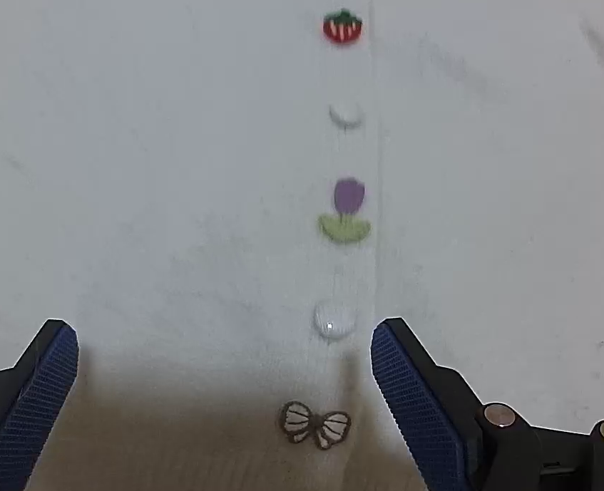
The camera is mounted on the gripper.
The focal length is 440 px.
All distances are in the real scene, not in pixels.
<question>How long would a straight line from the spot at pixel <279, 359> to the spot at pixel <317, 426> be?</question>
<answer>3 cm.</answer>
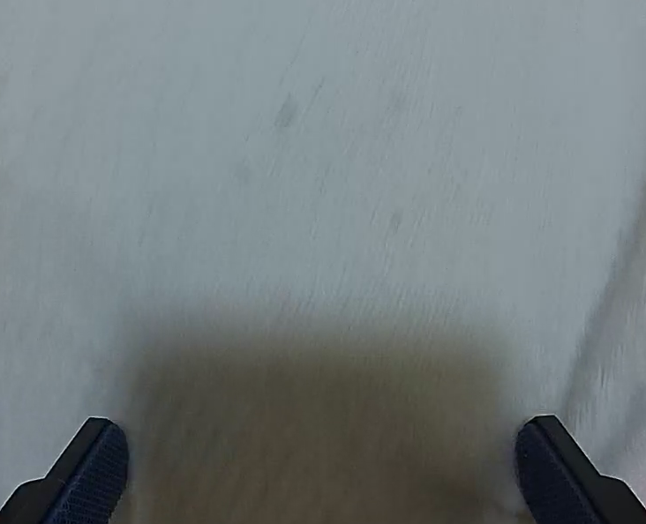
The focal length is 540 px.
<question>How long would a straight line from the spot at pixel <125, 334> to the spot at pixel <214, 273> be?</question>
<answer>2 cm.</answer>
